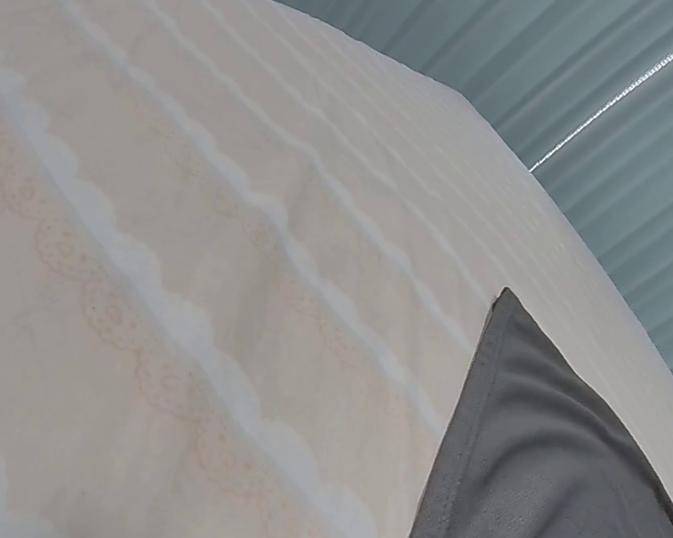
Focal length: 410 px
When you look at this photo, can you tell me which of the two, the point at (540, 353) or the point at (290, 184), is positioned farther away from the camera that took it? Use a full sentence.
Of the point at (540, 353) and the point at (290, 184), the one sitting further away is the point at (540, 353).
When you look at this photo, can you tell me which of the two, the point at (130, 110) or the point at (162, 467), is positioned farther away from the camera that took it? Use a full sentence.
Of the point at (130, 110) and the point at (162, 467), the one sitting further away is the point at (130, 110).
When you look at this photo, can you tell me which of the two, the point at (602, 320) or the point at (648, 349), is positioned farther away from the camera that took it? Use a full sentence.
Of the point at (602, 320) and the point at (648, 349), the one sitting further away is the point at (648, 349).
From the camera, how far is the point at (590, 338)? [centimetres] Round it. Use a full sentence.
The point at (590, 338) appears at a camera distance of 48 cm.
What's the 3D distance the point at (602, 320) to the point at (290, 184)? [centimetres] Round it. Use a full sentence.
Between the point at (602, 320) and the point at (290, 184), the distance is 61 cm.
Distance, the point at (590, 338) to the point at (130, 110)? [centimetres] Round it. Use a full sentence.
The distance from the point at (590, 338) to the point at (130, 110) is 54 cm.
